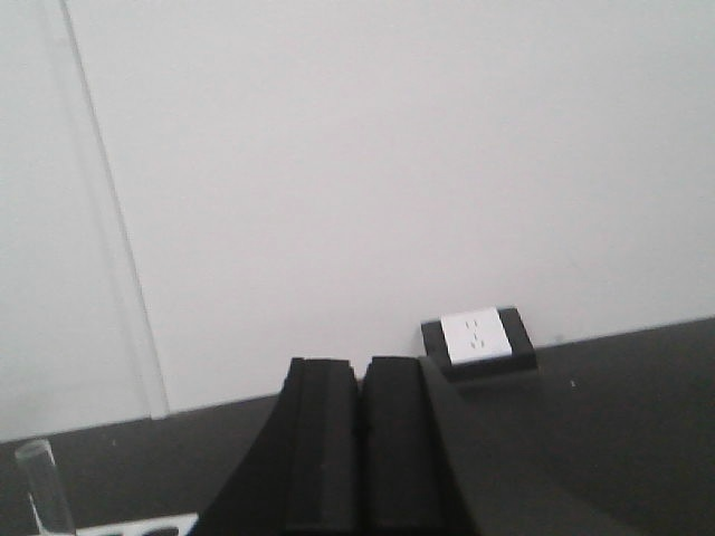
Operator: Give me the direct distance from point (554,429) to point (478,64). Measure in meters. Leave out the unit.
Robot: 0.507
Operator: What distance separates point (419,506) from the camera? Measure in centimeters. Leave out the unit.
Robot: 7.7
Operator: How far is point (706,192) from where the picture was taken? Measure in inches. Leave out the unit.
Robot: 31.6
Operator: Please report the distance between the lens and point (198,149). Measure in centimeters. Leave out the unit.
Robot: 83.1
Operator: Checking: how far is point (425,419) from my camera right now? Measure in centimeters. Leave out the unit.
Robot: 9.7
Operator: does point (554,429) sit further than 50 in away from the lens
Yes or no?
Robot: No
